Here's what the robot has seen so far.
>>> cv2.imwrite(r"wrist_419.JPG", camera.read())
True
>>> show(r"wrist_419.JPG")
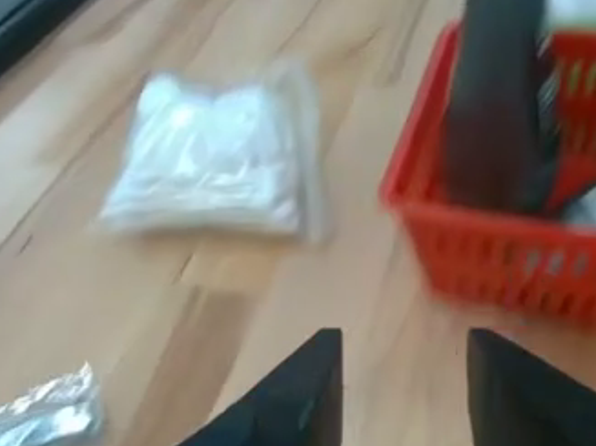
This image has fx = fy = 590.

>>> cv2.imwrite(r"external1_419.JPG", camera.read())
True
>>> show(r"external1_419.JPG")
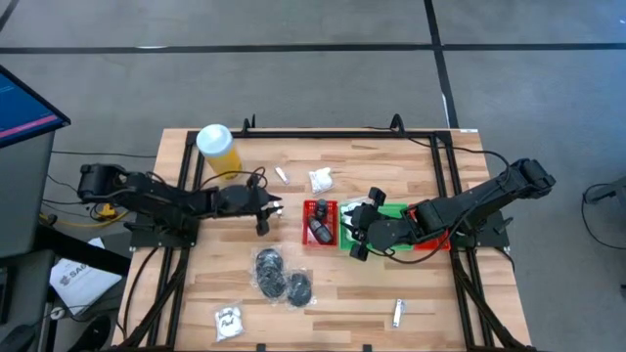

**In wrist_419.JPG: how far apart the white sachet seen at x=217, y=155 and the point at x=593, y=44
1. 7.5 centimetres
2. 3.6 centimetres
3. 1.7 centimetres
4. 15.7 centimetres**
4. 15.7 centimetres

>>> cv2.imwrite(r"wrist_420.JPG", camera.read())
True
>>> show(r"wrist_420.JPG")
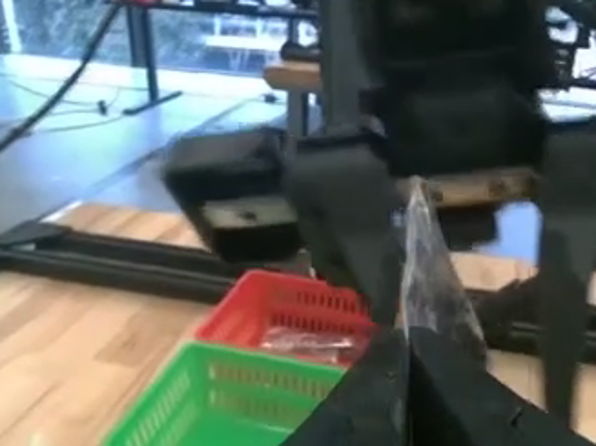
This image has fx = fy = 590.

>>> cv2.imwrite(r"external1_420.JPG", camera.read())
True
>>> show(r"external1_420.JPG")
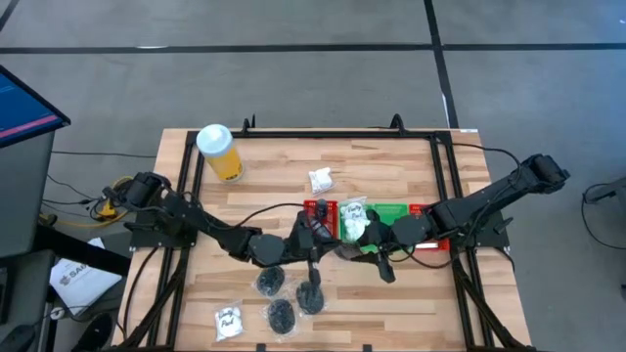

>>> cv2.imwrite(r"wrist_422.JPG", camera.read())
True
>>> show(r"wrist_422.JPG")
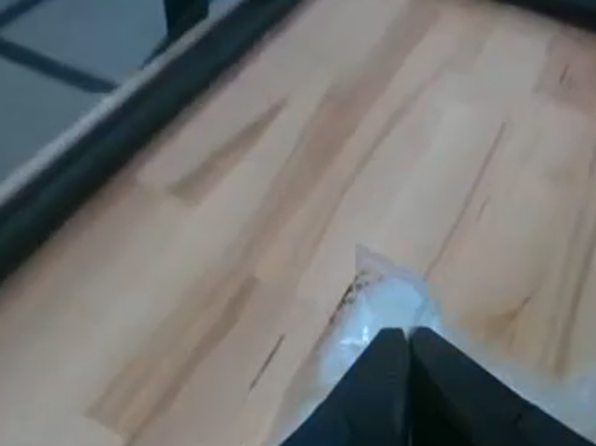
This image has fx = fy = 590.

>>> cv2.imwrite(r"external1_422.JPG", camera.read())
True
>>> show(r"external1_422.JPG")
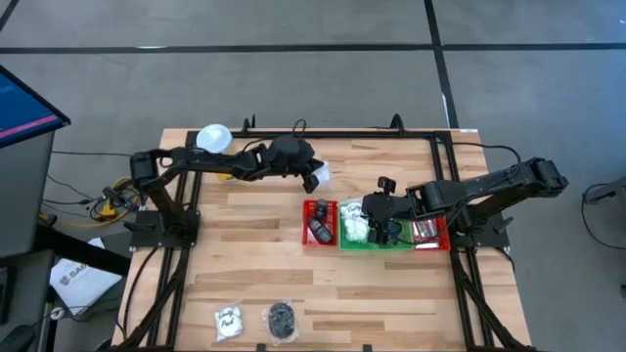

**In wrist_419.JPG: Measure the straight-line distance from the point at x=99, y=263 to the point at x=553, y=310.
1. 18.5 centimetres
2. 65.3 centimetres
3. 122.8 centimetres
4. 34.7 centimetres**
1. 18.5 centimetres

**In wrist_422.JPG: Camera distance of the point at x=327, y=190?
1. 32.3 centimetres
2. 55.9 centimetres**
1. 32.3 centimetres

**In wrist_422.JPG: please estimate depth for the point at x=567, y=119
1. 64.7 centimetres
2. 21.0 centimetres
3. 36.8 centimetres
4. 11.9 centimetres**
3. 36.8 centimetres

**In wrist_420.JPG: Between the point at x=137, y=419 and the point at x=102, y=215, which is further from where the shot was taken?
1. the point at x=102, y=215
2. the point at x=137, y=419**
1. the point at x=102, y=215

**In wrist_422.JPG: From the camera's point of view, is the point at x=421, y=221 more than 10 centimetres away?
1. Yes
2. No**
1. Yes

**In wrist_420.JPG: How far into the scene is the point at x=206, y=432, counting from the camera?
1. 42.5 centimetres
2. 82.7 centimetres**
1. 42.5 centimetres

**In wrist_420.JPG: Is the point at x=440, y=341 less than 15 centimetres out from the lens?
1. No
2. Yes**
2. Yes

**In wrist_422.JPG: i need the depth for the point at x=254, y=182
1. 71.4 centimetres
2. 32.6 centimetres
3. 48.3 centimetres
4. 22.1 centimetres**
2. 32.6 centimetres

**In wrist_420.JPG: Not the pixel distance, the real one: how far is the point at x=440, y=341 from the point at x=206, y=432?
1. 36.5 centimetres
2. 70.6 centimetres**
1. 36.5 centimetres

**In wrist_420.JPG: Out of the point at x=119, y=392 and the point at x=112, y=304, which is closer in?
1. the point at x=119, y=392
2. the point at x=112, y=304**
1. the point at x=119, y=392

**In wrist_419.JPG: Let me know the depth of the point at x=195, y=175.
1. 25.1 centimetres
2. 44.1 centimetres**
1. 25.1 centimetres

